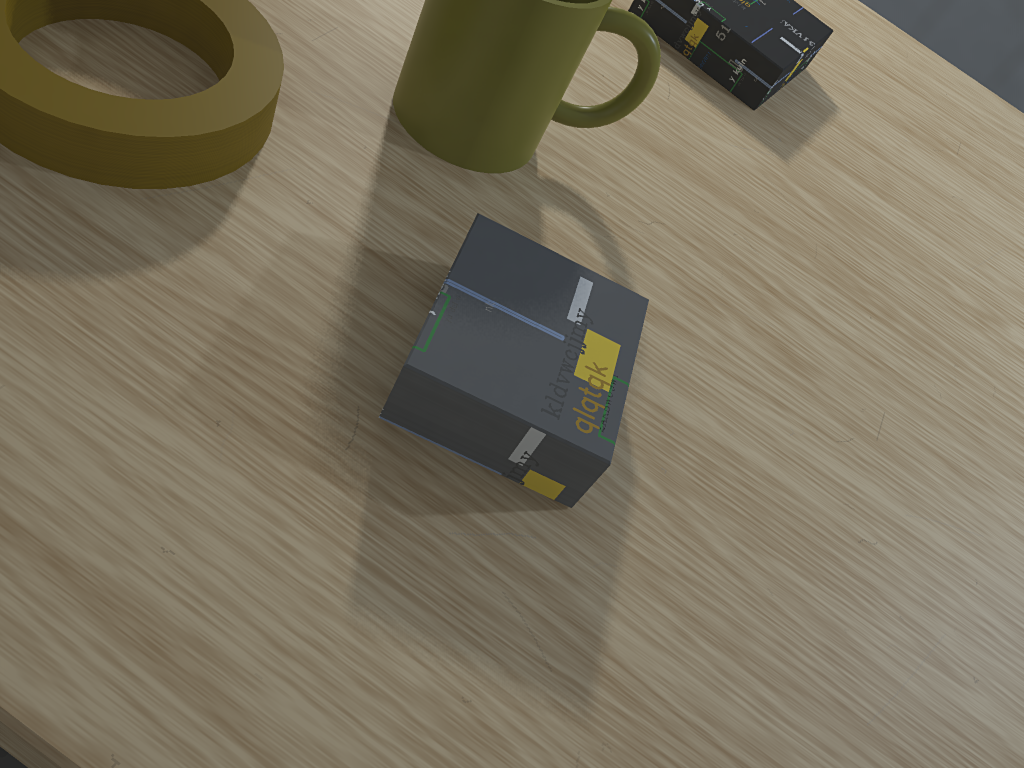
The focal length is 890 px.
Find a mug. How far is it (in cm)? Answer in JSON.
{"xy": [509, 76], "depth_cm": 35.3}
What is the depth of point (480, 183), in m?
0.387
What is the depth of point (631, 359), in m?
0.312
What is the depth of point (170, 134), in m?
0.301
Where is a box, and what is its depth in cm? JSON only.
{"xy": [522, 364], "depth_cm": 29.1}
